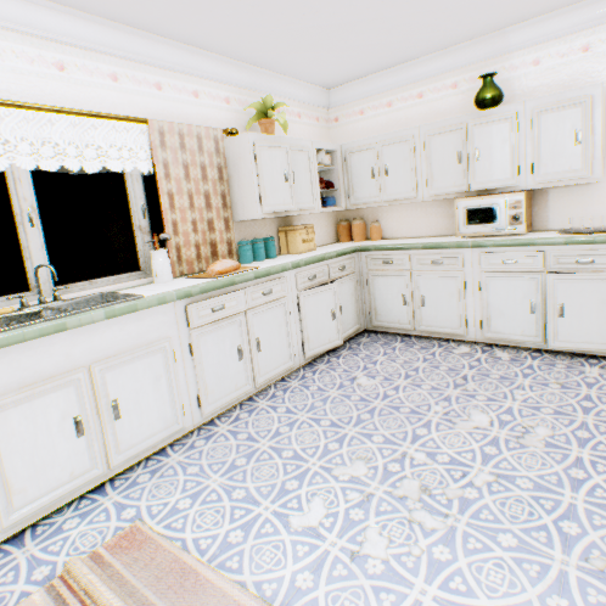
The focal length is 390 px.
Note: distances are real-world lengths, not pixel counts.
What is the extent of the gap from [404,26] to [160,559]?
4.42 m

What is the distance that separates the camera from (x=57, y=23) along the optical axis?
264 cm

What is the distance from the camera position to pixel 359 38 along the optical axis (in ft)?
11.9

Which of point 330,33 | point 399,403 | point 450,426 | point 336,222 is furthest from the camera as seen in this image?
point 336,222

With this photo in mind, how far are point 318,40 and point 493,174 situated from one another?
7.20 feet

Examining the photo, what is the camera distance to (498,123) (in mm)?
3765

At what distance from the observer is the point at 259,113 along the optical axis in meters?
3.98

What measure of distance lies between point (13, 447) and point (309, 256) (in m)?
2.91

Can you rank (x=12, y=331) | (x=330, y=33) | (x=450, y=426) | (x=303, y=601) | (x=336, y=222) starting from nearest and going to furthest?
(x=303, y=601) → (x=12, y=331) → (x=450, y=426) → (x=330, y=33) → (x=336, y=222)

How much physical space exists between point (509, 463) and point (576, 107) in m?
3.13

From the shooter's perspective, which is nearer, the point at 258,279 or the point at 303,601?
the point at 303,601

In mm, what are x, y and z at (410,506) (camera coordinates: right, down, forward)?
(562, 1057, 2127)

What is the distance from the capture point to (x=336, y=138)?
536 cm

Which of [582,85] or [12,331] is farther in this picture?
[582,85]

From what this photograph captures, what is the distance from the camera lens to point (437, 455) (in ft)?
8.23

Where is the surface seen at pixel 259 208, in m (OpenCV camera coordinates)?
(-0.44, -0.96, 3.85)

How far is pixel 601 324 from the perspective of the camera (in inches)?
136

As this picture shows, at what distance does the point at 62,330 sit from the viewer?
88.1 inches

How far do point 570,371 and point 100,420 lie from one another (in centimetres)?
368

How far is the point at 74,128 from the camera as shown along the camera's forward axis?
285cm

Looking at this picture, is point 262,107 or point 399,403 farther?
point 262,107

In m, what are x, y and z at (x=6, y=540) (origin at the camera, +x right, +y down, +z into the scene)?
(-1.61, 1.28, 2.20)

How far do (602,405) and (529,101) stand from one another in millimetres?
2743
